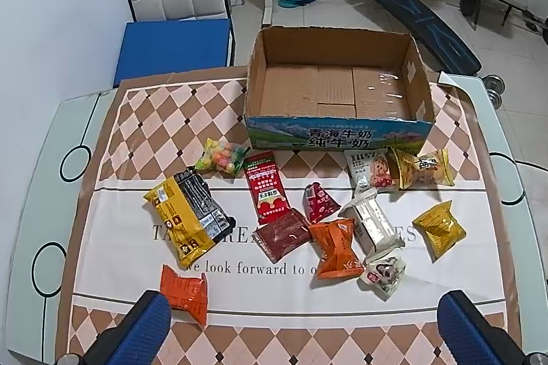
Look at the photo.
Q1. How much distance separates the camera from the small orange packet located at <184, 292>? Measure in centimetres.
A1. 47.2 cm

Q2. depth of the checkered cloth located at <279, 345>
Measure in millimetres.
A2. 477 mm

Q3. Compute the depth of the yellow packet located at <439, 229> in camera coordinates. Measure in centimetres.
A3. 53.0 cm

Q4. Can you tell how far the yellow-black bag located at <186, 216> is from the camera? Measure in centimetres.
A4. 53.1 cm

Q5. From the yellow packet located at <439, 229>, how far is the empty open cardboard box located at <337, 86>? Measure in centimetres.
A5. 37.8 cm

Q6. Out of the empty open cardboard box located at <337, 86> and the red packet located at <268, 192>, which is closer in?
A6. The red packet

